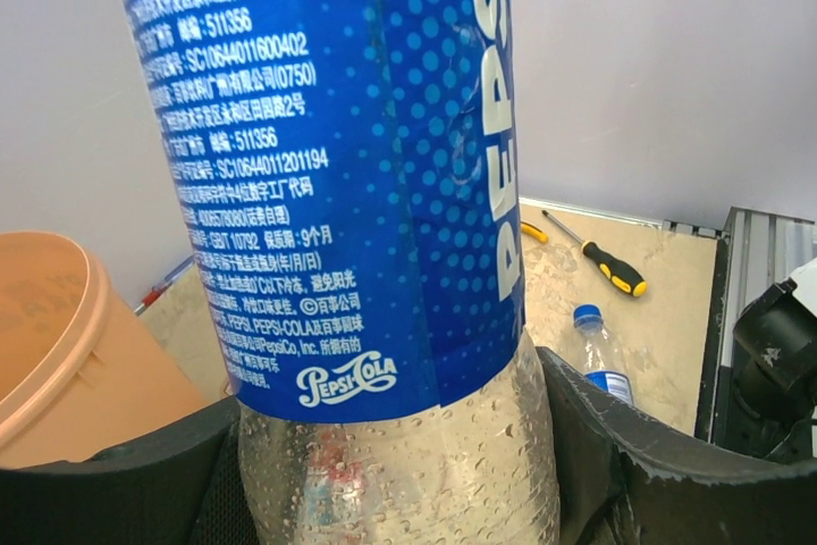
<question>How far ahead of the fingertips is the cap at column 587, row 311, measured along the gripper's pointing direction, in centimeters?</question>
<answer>Counting only the direction the gripper points, the cap at column 587, row 311 is ahead of the jaw tips by 24.8 cm.</answer>
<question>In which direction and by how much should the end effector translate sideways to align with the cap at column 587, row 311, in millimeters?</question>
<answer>I need to move sideways to line up with the cap at column 587, row 311, and the move is 153 mm to the right.</answer>
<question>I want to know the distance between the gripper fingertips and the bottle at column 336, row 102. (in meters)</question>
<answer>Right now, the bottle at column 336, row 102 is 0.099 m from the gripper tips.</answer>
